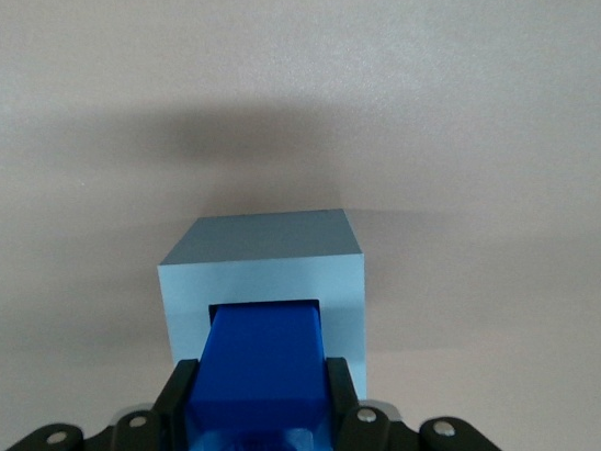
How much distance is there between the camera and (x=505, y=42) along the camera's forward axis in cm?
23.8

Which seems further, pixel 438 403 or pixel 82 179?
pixel 438 403

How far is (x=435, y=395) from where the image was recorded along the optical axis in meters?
0.298

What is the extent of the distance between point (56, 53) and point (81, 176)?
7.0 cm

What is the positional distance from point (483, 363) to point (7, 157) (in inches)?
13.17

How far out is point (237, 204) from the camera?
0.853 ft

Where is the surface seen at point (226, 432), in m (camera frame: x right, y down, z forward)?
(-0.021, 0.060, 0.121)

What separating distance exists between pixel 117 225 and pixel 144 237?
1.8 cm

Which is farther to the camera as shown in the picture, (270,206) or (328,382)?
(270,206)

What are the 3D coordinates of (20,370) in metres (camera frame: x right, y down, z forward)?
(-0.195, 0.101, 0.287)

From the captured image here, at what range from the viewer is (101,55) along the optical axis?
0.772 ft

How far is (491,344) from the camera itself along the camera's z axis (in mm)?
288

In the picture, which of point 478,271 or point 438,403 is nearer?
point 478,271

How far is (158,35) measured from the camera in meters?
0.233

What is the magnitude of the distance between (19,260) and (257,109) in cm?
18.1

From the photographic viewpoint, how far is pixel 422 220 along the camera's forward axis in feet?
0.866

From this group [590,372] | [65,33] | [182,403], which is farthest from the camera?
[590,372]

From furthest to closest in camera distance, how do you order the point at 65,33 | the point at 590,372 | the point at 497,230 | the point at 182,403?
the point at 590,372
the point at 497,230
the point at 65,33
the point at 182,403

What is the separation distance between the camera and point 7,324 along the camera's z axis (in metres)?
0.278

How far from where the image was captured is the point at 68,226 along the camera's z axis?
0.857 ft

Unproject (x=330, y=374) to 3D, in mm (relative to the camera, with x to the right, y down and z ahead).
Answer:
(9, 47, 132)

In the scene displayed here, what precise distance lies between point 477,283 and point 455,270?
1.8 cm

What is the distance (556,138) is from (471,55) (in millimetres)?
73
